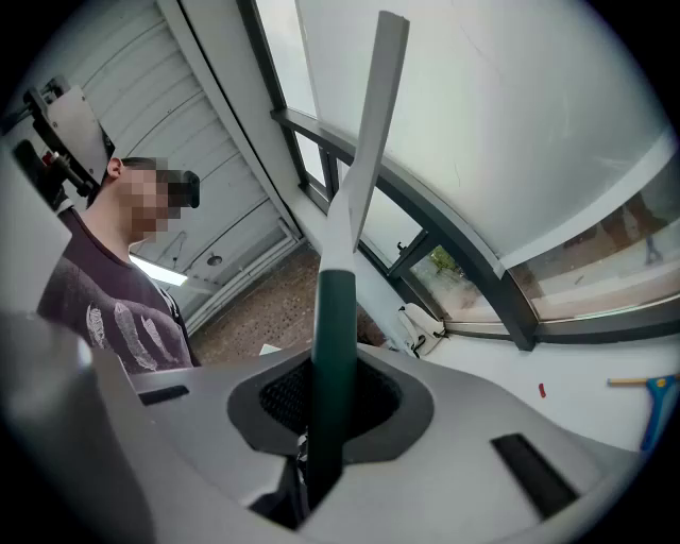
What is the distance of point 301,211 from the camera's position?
5.768 ft

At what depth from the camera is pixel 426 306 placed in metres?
1.346

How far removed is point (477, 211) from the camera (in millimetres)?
451

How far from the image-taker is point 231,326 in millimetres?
2555

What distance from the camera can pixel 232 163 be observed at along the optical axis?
1.336 metres

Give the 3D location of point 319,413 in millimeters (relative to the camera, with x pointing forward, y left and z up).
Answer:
(70, 10, -79)

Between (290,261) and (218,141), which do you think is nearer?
(218,141)

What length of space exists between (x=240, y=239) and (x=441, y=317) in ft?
9.184

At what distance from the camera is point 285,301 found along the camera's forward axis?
103.50 inches

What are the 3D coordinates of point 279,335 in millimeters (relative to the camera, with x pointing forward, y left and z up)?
(2489, 965, -1112)

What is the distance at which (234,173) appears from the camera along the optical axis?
1447 millimetres

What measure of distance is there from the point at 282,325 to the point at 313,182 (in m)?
2.212

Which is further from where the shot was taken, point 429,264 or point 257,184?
point 257,184

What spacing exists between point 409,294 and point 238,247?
2540mm

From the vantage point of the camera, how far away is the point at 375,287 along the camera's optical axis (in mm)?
1466

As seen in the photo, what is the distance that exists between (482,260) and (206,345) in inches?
158.48

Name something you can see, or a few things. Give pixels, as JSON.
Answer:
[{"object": "frosted window glass", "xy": [510, 106]}]
